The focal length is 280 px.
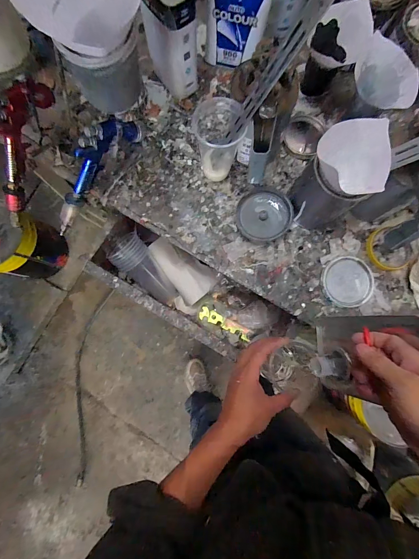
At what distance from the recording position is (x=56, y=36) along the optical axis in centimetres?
29.5

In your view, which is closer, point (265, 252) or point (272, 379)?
point (272, 379)

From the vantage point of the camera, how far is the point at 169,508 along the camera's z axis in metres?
0.304

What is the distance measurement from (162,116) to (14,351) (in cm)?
123.8

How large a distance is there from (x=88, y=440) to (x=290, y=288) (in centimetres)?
124.3

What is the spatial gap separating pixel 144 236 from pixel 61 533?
1.369 meters

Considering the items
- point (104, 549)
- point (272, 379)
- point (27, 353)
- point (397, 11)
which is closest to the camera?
point (104, 549)

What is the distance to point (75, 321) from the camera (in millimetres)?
1335

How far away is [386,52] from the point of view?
0.495m

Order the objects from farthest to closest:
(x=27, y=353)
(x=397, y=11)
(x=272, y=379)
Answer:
(x=27, y=353)
(x=397, y=11)
(x=272, y=379)

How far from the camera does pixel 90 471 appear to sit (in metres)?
1.229

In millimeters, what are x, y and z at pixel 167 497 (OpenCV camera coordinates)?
(-47, 245, 311)

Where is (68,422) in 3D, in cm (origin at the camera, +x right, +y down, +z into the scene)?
(-65.8, 66.6, 127.3)

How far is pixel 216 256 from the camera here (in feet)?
1.756

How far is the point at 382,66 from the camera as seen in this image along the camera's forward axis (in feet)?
1.659

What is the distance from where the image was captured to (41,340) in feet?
4.292

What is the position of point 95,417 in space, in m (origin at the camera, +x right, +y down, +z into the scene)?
(-0.528, 0.639, 1.267)

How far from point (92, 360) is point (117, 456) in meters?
0.442

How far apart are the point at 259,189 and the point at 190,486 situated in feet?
1.599

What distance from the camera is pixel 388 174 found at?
415mm

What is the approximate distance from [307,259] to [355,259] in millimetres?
87

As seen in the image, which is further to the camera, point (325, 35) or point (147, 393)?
point (147, 393)

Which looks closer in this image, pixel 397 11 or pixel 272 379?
pixel 272 379
